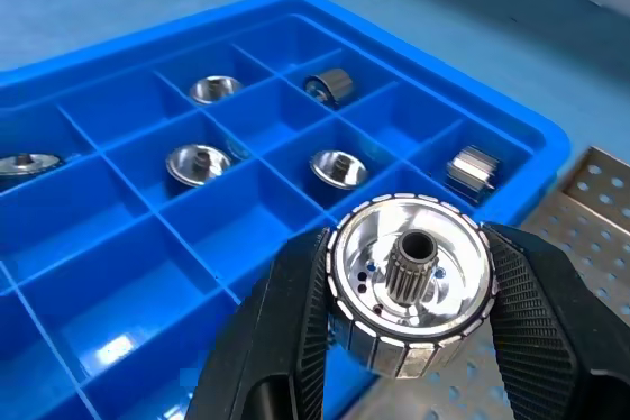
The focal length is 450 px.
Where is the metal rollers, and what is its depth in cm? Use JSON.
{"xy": [410, 283], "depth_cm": 8.1}
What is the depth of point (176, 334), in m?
0.169
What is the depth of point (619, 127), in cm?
35.6
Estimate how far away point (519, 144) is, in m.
0.248
